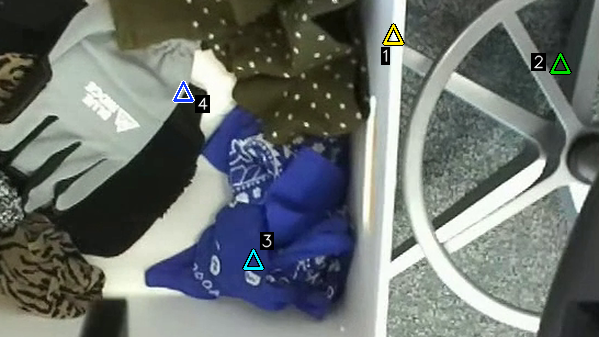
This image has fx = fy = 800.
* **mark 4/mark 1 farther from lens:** mark 4
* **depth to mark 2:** 131cm
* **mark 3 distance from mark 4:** 14cm
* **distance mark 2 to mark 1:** 90cm
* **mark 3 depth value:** 61cm
